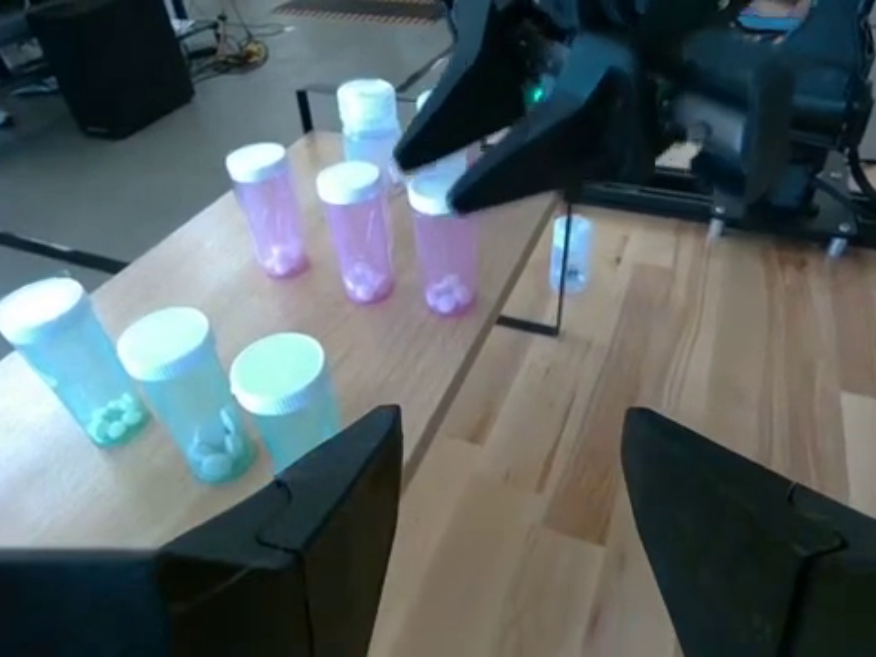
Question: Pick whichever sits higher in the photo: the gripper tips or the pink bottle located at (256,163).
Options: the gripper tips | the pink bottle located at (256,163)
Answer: the pink bottle located at (256,163)

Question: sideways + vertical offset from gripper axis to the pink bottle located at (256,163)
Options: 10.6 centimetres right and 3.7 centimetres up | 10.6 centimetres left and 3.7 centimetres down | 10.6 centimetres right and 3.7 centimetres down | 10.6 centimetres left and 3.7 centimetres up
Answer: 10.6 centimetres left and 3.7 centimetres up

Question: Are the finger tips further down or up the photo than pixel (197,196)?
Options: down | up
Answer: down

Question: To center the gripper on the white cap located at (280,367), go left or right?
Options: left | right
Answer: left

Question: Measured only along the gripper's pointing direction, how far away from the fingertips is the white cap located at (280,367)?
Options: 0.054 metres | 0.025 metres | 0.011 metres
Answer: 0.054 metres

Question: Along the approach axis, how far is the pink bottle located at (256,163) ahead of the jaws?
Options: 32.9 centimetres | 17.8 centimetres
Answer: 17.8 centimetres

